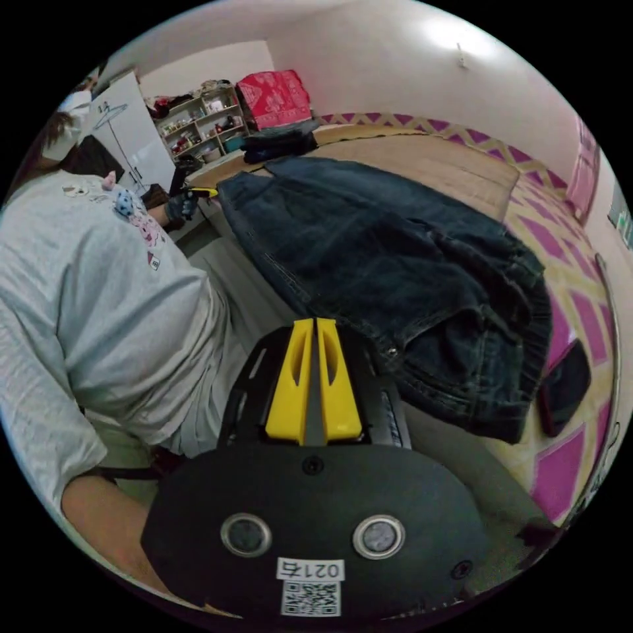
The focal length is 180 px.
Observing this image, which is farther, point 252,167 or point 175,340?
point 252,167

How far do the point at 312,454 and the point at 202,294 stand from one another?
16.97 inches

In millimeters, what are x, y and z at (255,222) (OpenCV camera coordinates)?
(-150, -233, 391)

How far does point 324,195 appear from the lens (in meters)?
0.36

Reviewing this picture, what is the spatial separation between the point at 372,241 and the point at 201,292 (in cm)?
36.8

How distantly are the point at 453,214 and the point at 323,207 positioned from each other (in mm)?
278

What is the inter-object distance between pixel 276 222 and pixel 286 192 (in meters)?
0.15

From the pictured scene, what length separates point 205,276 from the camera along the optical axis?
1.262ft

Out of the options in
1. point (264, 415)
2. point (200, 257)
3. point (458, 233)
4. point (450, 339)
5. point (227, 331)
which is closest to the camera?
point (264, 415)

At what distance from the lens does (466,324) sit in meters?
0.18

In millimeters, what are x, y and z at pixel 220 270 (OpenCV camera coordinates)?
(-311, -158, 529)

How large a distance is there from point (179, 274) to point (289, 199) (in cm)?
31.1

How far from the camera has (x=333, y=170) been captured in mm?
488

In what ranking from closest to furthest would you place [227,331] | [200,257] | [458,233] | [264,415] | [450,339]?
[264,415] < [450,339] < [458,233] < [227,331] < [200,257]

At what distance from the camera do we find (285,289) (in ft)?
0.96

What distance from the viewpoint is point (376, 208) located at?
11.37 inches

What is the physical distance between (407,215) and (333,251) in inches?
6.91

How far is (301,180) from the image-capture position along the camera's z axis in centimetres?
42.4

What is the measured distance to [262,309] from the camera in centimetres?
42.8

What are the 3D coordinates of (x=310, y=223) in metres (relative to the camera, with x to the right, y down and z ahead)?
(-0.015, -0.189, 0.332)

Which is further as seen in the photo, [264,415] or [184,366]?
[184,366]

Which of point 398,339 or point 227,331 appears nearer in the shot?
point 398,339

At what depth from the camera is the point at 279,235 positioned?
0.34 meters
